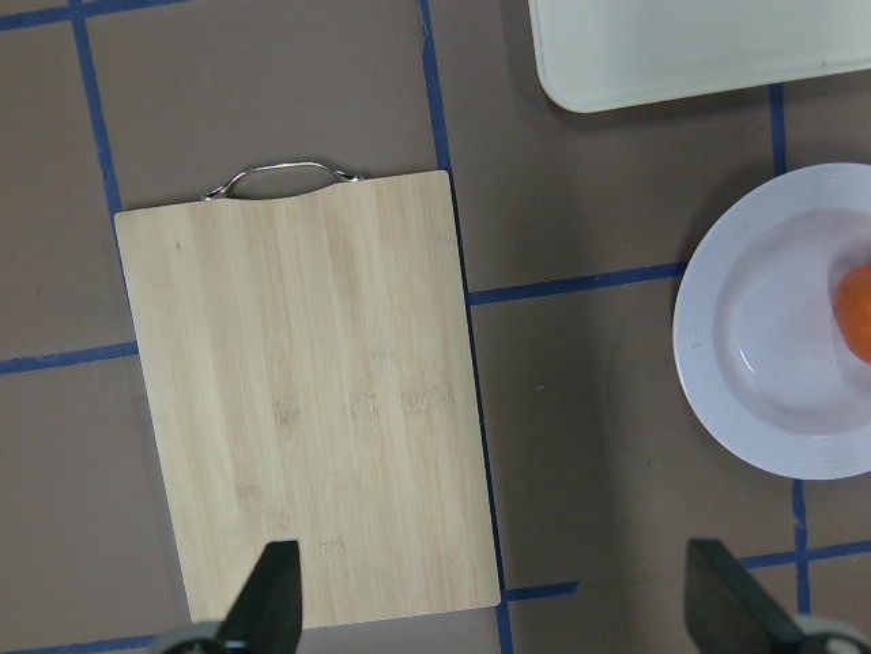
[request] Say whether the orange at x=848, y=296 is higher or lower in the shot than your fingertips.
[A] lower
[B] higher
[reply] B
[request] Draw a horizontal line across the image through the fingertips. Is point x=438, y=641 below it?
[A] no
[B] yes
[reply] B
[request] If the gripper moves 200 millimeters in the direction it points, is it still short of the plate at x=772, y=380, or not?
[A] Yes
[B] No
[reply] A
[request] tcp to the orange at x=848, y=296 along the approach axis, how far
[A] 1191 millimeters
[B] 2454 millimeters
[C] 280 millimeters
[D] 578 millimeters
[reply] C
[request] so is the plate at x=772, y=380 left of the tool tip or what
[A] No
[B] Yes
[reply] A
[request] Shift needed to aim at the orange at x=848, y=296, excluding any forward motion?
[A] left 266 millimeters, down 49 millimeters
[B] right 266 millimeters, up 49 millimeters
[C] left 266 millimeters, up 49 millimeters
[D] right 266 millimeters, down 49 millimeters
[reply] B
